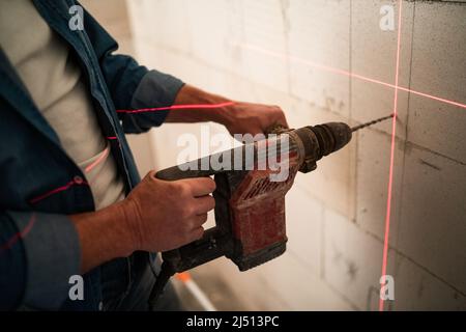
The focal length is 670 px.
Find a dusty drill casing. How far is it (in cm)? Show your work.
Location: (251, 199)
Edges: (151, 297), (340, 122)
Apparent size = √((340 − 151)² + (297 − 122)²) = 258 px
Physical size ≈ 49.4 cm
Distance = focal length × physical size / apparent size = 670 × 49.4 / 258 = 128.3 cm
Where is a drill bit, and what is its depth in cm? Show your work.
Location: (371, 122)
Edges: (351, 130), (392, 115)
Apparent size = √((392 − 351)² + (130 − 115)²) = 44 px
Physical size ≈ 8.9 cm
Distance = focal length × physical size / apparent size = 670 × 8.9 / 44 = 135.5 cm
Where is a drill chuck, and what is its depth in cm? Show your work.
Location: (320, 141)
Edges: (301, 151), (349, 127)
Apparent size = √((349 − 301)² + (151 − 127)²) = 54 px
Physical size ≈ 10.3 cm
Distance = focal length × physical size / apparent size = 670 × 10.3 / 54 = 127.8 cm
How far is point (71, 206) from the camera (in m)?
1.266
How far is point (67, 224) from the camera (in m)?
1.154
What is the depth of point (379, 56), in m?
1.333
